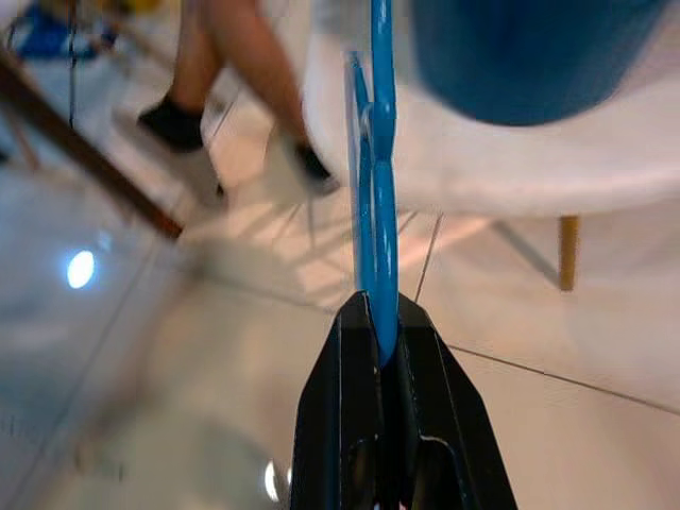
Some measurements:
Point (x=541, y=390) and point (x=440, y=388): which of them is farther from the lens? Point (x=541, y=390).
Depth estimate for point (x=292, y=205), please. 94.6 centimeters.
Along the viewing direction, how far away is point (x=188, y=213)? 97.1 centimeters.
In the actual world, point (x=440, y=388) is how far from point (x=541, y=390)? 75.1 centimeters.
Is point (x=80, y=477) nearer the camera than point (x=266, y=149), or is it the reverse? Point (x=80, y=477).
